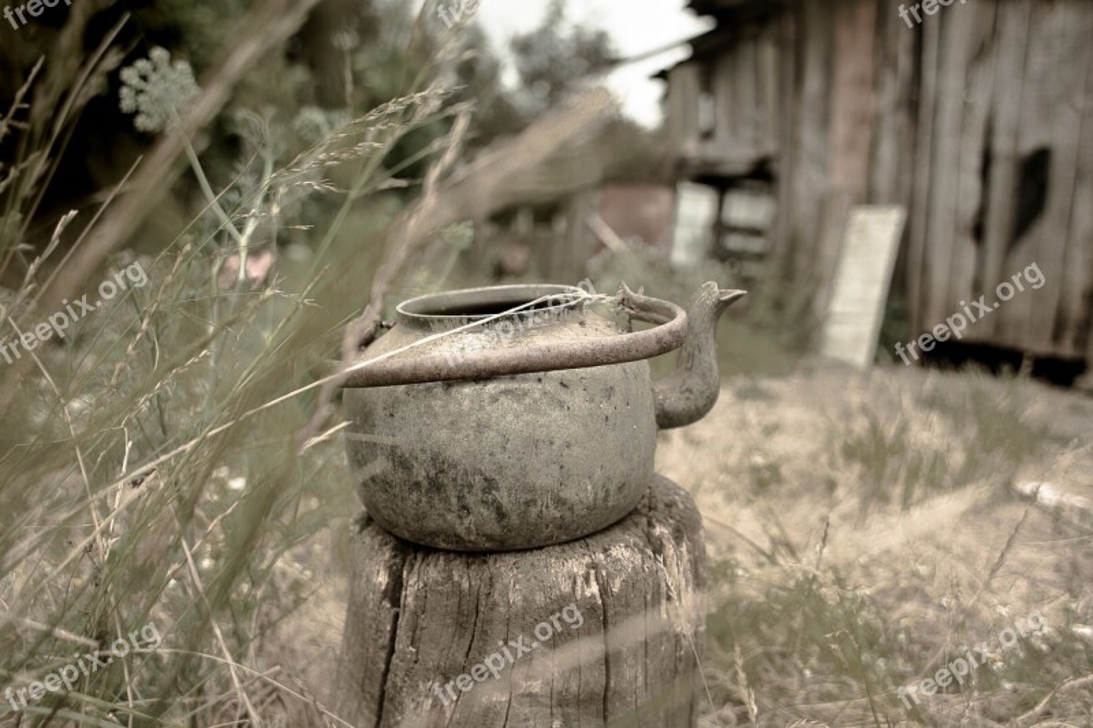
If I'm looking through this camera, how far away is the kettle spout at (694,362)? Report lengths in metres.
approximately 0.629 metres
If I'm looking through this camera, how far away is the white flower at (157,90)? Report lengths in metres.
approximately 0.626 metres
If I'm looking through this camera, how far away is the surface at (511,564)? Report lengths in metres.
approximately 0.575 metres
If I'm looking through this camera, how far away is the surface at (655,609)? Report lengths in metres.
approximately 0.603 metres
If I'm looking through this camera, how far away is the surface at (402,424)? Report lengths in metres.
approximately 0.551 metres
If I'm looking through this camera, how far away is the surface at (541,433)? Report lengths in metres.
approximately 0.540 metres
